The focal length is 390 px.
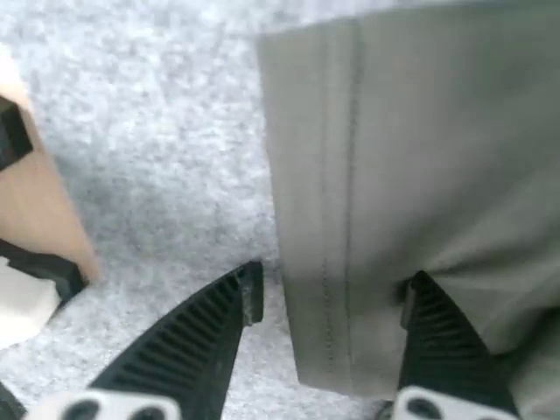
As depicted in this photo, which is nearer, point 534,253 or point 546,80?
point 546,80

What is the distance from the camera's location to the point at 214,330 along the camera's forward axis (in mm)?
97

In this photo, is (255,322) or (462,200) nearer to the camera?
(462,200)

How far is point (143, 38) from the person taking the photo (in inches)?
3.34

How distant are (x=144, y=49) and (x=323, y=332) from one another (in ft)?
0.332

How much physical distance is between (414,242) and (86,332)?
12.0cm

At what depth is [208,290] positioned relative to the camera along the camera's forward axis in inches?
4.27

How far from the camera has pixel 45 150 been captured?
0.104m

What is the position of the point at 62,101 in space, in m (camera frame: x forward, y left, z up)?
(0.094, 0.054, 0.026)

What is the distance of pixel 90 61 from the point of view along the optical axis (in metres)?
0.088

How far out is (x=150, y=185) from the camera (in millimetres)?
107

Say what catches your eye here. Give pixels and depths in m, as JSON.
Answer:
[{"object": "olive shirt", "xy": [394, 175], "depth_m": 0.100}, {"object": "wooden block", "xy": [44, 210], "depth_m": 0.115}]

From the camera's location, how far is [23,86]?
0.093 metres

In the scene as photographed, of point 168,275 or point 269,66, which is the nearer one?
point 269,66

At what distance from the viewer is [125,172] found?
0.105 meters

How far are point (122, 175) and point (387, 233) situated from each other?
7.4 centimetres

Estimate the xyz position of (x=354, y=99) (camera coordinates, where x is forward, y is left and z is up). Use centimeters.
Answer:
(9.0, -1.5, 2.5)

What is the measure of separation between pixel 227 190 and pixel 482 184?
0.216 feet
